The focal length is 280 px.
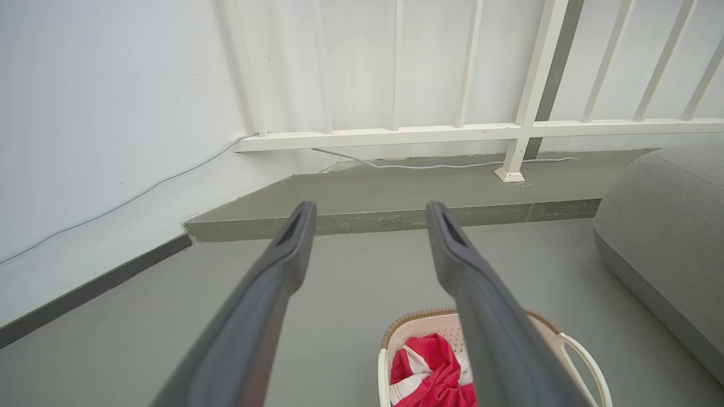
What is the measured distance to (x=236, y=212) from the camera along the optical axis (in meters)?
0.82

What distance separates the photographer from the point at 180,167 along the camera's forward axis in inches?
28.26

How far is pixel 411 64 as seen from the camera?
3.073 ft

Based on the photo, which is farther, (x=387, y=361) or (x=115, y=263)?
(x=115, y=263)

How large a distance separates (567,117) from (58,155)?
1.49 meters

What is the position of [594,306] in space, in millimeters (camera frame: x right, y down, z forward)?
(521, 253, 592)

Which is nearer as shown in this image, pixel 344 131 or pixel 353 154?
pixel 344 131

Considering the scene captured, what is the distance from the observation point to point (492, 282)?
0.230 ft

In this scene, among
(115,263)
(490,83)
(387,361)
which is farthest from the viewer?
(490,83)

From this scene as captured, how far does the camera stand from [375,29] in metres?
0.88

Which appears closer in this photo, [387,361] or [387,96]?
[387,361]

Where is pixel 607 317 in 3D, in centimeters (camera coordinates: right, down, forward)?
(53.1, 26.9, 56.7)

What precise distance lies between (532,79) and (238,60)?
0.79 metres

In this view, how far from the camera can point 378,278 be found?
68.9cm

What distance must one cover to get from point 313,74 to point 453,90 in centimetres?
49.6

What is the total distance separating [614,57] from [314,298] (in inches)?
40.46

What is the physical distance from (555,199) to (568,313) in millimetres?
363

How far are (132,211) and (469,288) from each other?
849mm

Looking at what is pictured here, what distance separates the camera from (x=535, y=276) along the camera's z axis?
670mm

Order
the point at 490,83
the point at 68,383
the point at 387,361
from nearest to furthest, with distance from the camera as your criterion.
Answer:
1. the point at 387,361
2. the point at 68,383
3. the point at 490,83

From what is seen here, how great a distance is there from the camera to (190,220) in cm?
79.0

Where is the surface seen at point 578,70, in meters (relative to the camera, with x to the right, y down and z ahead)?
(0.755, -0.425, 0.926)

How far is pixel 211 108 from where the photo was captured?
71.9cm
